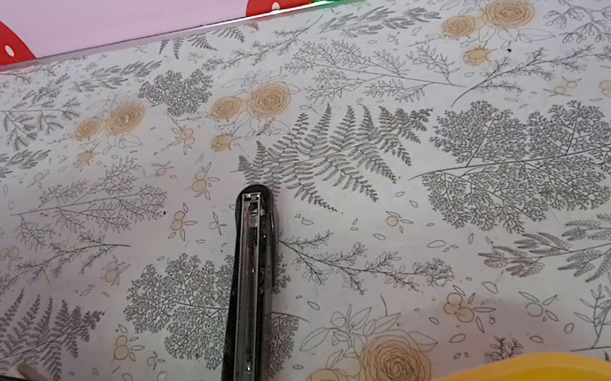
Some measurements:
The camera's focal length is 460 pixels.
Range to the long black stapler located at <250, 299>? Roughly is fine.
~276 mm.
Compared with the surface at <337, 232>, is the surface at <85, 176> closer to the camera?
No.
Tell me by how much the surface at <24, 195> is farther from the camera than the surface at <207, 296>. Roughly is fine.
~89 mm.
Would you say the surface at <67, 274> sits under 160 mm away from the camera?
No.
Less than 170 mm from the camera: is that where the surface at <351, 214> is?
No.
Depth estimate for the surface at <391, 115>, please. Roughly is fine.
~373 mm.
